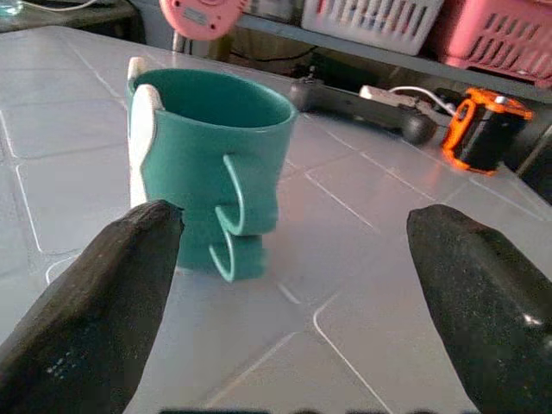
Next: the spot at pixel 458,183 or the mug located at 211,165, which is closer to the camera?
the mug located at 211,165
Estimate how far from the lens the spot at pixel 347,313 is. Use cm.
around 19.3 cm
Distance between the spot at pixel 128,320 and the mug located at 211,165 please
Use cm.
around 8.1 cm
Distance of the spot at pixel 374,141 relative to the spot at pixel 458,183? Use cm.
around 11.0 cm
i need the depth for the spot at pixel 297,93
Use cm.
around 45.6 cm
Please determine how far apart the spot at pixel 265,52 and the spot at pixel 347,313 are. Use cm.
around 77.2 cm
